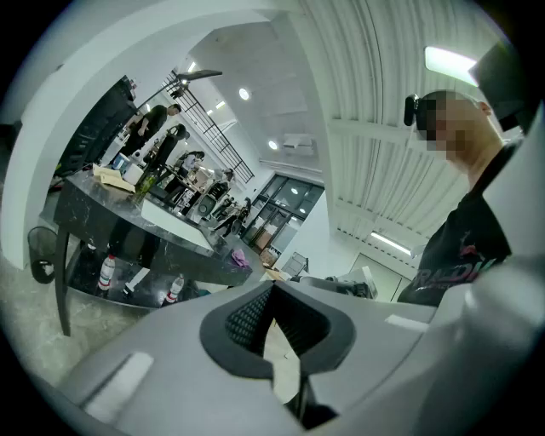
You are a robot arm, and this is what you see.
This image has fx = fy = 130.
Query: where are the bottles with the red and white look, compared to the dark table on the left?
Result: under the tabletop
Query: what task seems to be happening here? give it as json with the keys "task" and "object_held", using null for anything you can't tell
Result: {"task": null, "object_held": null}
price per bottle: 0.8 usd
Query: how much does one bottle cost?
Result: 0.8 usd
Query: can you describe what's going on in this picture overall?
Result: it's a tilted fisheye view of a bright indoor workspace with white walls and a ridged ceiling. there's a dark marble-looking table on the left with things on and below it, and a few people in dark clothes further back. someone in a black shirt with a device strapped to their head is close by on the right, and part of a gripper shows at the bottom.
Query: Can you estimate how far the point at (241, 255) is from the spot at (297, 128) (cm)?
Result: 587
